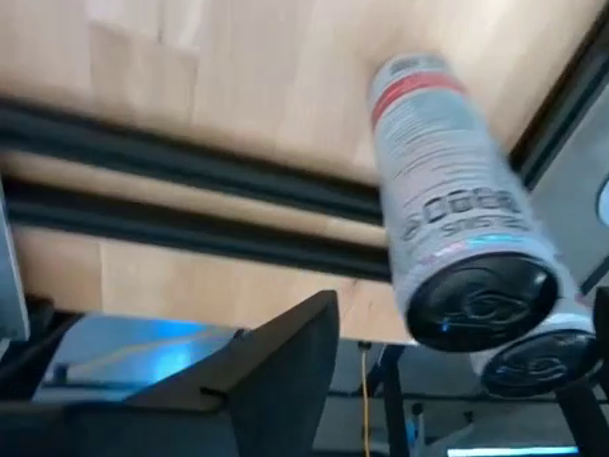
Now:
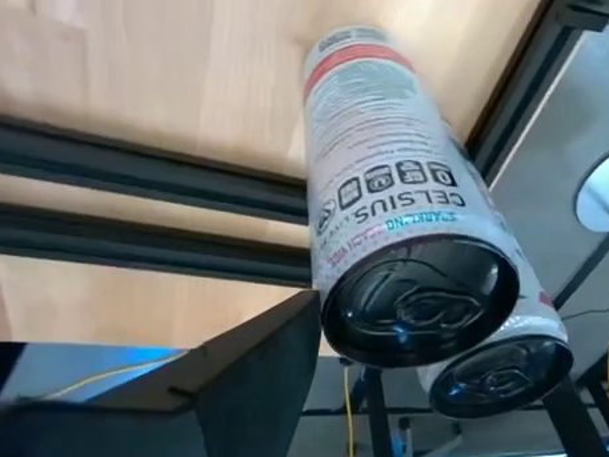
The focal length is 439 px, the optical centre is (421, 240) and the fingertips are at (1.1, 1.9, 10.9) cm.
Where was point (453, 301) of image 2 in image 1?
[505, 303]
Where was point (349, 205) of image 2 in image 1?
[436, 220]
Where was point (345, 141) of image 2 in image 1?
[426, 164]
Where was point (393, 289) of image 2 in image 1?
[463, 290]
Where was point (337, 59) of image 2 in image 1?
[409, 85]
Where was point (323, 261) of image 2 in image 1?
[412, 263]
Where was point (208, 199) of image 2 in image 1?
[285, 198]
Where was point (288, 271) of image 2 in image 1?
[344, 262]
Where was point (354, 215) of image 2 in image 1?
[441, 229]
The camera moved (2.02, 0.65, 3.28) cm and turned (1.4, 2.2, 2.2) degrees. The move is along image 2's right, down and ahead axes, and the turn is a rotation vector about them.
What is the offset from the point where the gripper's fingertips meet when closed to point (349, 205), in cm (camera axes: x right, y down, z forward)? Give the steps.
Match in image 1: (436, 220)
Lens distortion: small
Without the rotation = (436, 220) rotated by (-1.4, -2.2, -2.2) degrees = (419, 231)
Parallax in x = 419 - 349 = 70 px
Pixels from centre = 419 - 421 = -2 px
Depth = (focal length * move right - pixels from centre * move ahead) / parallax = (439 * 2.02 - (-2) * 3.28) / 70 = (886.78 - (-6.56)) / 70 = 893.34 / 70 = 12.8 cm
Right of the camera = (x - centre x) * depth / focal length = (349 - 421) * 12.8 / 439 = -2.1 cm
Down from the camera = (y - centre y) * depth / focal length = (205 - 240) * 12.8 / 439 = -1.0 cm
From the fingertips = (right, down, depth) - fingertips = (-2.1, -1.0, 12.8) - (1.1, 1.9, 10.9) = (-3.2, -2.9, 1.9) cm
Would the fingertips close on that exact spot? no
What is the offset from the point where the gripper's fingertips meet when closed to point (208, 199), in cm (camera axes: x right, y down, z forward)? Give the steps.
Match in image 1: (285, 198)
Lens distortion: small
Without the rotation = (285, 198) rotated by (-1.4, -2.2, -2.2) degrees = (265, 214)
Parallax in x = 265 - 208 = 57 px
Pixels from centre = 265 - 421 = -156 px
Depth = (focal length * move right - pixels from centre * move ahead) / parallax = (439 * 2.02 - (-156) * 3.28) / 57 = (886.78 - (-511.68)) / 57 = 1398.46 / 57 = 24.5 cm
Right of the camera = (x - centre x) * depth / focal length = (208 - 421) * 24.5 / 439 = -11.9 cm
Down from the camera = (y - centre y) * depth / focal length = (199 - 240) * 24.5 / 439 = -2.3 cm
From the fingertips = (right, down, depth) - fingertips = (-11.9, -2.3, 24.5) - (1.1, 1.9, 10.9) = (-13.0, -4.2, 13.6) cm
Would the fingertips close on that exact spot? no
